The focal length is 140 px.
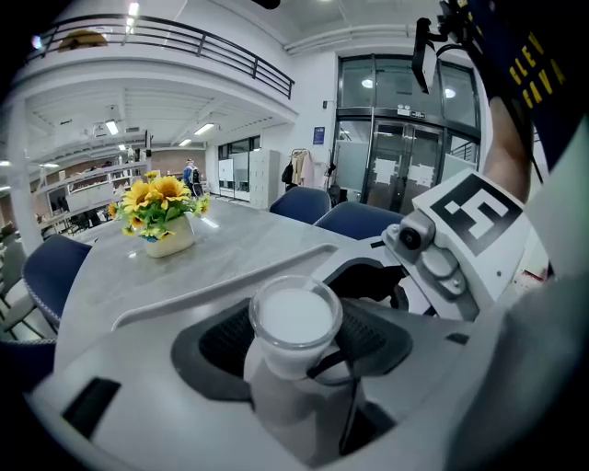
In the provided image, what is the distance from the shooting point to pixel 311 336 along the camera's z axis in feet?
0.221

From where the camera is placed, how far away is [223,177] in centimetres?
513.9

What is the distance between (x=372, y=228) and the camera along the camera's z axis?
0.456 metres

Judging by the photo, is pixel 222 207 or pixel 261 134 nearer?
pixel 222 207

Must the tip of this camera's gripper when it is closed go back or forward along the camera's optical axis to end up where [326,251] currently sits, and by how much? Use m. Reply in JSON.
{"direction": "forward", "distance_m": 0.186}

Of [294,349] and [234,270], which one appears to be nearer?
[294,349]

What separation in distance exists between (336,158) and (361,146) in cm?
70.0

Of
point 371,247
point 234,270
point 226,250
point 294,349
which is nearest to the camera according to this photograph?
point 294,349

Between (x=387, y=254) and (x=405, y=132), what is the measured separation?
4004 millimetres

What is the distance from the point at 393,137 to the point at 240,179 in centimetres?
499.0

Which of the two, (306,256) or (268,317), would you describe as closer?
(268,317)

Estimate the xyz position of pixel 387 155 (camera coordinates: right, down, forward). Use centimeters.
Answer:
(220.4, -181.6, 266.5)

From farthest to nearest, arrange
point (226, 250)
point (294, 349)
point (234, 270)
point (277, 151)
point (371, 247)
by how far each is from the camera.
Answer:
point (277, 151) → point (226, 250) → point (234, 270) → point (371, 247) → point (294, 349)

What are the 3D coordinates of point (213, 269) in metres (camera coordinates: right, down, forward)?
(-0.154, 0.071, 0.239)

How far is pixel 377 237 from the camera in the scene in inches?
5.06

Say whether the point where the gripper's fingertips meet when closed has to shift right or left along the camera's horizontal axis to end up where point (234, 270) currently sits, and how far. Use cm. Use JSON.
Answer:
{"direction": "left", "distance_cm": 12.0}

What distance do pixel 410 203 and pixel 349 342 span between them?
3.842 metres

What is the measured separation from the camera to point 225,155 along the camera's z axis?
202.88 inches

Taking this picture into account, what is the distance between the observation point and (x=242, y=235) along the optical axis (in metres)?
0.379

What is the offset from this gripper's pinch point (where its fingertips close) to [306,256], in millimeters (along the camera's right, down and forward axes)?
(15, -8, 161)

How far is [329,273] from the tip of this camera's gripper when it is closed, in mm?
33

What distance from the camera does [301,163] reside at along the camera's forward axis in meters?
3.054

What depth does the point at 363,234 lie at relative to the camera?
465mm

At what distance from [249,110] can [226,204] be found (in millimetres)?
3296

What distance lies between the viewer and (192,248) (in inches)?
11.65

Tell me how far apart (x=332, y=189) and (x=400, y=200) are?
1.685 m

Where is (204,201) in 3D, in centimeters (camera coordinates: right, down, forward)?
(-23.6, -8.5, 32.7)
